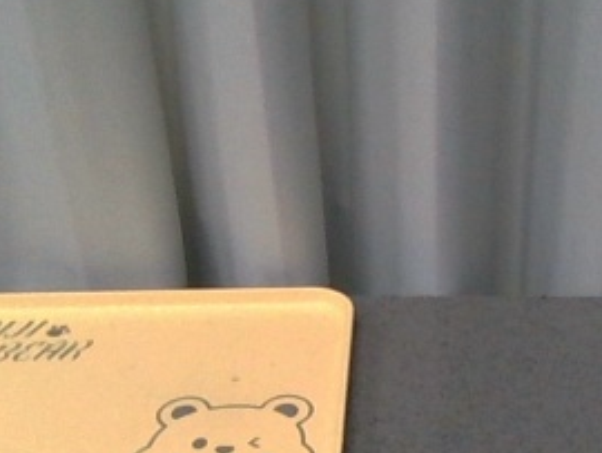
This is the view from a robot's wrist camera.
### What depth does the camera see the point at column 340, row 309 at?
663 mm

### What depth does the camera see the point at column 364, row 159 at?
685 mm

### What depth does the camera see the point at column 293, row 50 at?
638 mm

### What depth does the camera see the point at column 482, row 233 at?
691 mm

### What depth does the camera see the point at column 565, row 45 at?
620 mm

### What depth does the camera see the point at column 81, row 150 at?
660 mm

### What distance separates the point at column 565, row 45 from the point at column 364, row 159?
168 mm

### Between the point at column 81, row 150 and the point at column 39, row 168, how far is it?
35 mm

